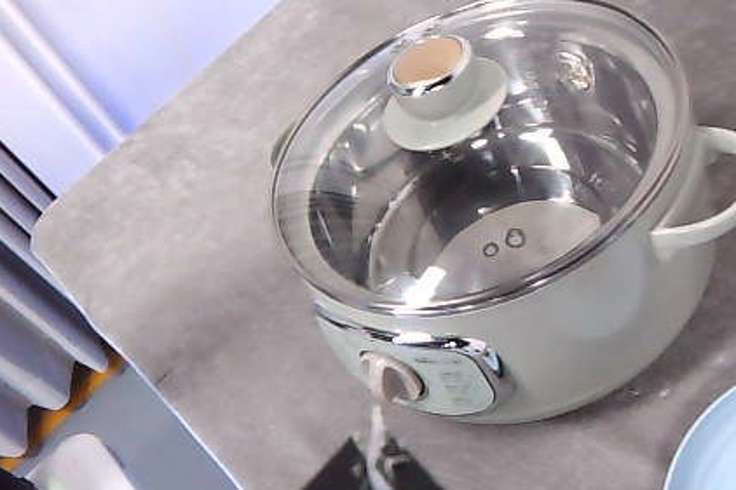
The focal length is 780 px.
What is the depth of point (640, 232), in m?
0.371
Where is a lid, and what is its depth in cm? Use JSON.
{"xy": [543, 103], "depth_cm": 50.6}
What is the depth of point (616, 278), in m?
0.379
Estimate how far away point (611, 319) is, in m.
0.396
